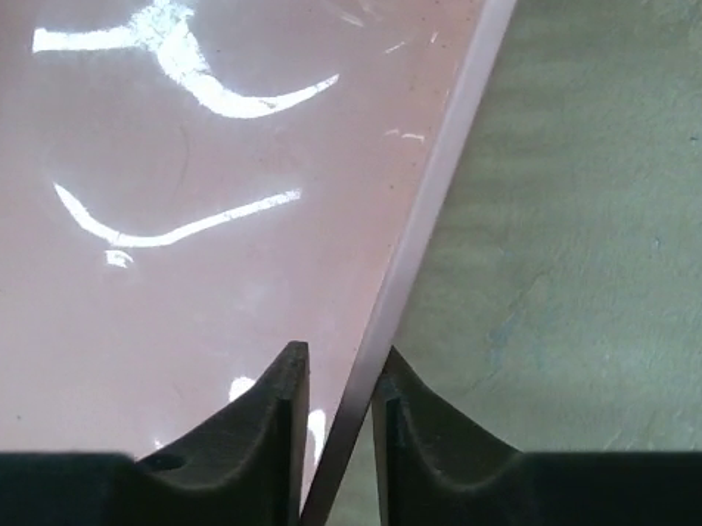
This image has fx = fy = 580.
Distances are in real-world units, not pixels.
How far from the spot at column 221, row 198 is the spot at column 21, row 336?
About 10.4 cm.
Measure how far the spot at column 676, row 115 and the spot at column 485, row 120 are from each other.
About 5.6 cm.
Is the spot at column 621, row 207 or the spot at column 21, row 336 the nearer one?
The spot at column 621, row 207.
Report the depth value at the spot at column 362, row 456.
About 20.9 cm.
